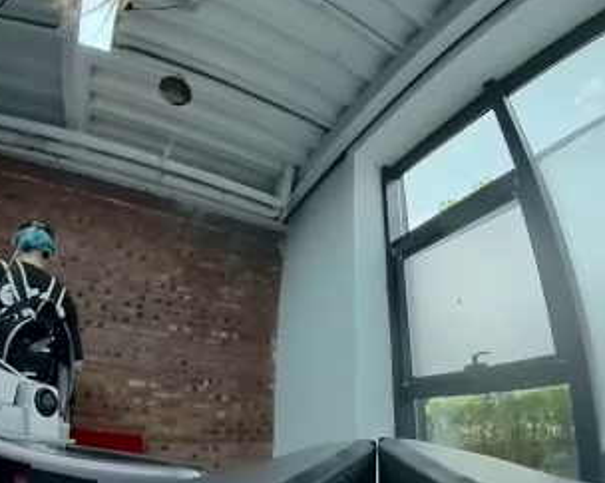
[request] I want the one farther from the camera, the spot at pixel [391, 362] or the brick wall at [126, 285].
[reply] the brick wall at [126, 285]
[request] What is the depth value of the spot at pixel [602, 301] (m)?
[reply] 0.695 m
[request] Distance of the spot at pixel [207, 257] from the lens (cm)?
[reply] 244.6 cm
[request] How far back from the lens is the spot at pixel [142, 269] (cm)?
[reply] 217.4 cm
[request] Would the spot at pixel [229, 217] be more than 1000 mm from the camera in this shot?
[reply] yes
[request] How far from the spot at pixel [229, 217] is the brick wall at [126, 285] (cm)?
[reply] 100.4 cm
